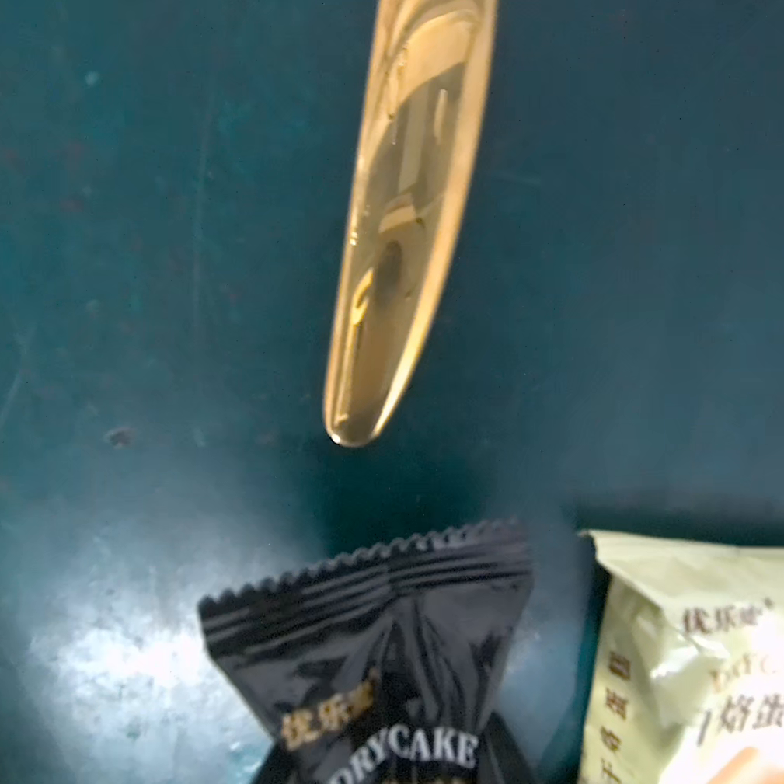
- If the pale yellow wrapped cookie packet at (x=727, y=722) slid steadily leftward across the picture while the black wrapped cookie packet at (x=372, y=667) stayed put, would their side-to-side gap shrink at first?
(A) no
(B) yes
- B
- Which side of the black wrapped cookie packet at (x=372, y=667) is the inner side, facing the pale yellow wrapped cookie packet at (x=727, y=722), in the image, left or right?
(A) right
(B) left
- A
